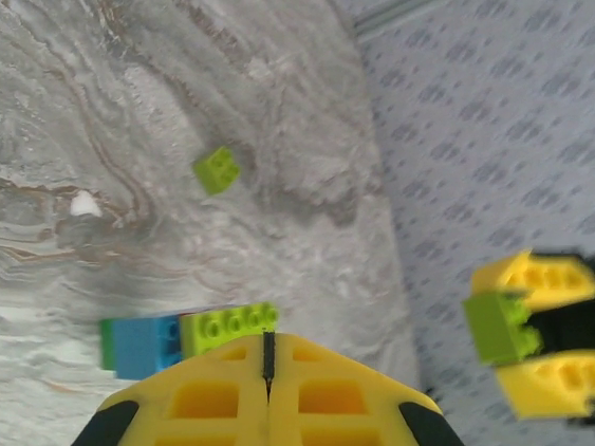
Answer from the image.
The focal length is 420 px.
left or right the green brick located at (497, 314) = right
TCP lateral offset to the lime lego brick located at (218, 170) = 0.04 meters left
the green brick located at (497, 314) distance to camera = 0.20 meters
